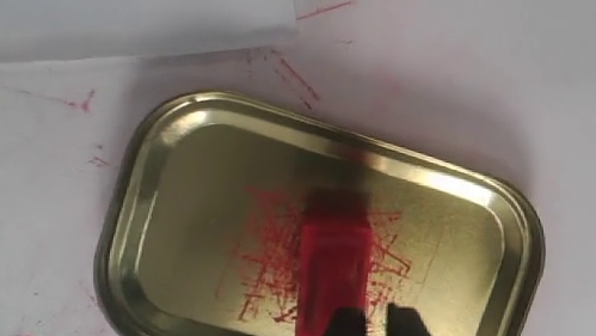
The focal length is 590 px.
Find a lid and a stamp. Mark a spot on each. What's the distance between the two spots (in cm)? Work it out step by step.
Lid: at (122, 233), depth ≈ 17.8 cm
Stamp: at (335, 249), depth ≈ 17.1 cm
Difference across the image ≈ 6.4 cm
Depth difference = 17.8 - 17.1 = 0.7 cm
Straight-line distance = sqrt(difference across the image^2 + depth difference^2) = sqrt(6.4^2 + 0.7^2) = 6.4 cm
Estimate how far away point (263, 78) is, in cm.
18.3
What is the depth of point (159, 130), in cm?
17.6
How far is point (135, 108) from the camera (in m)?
0.179
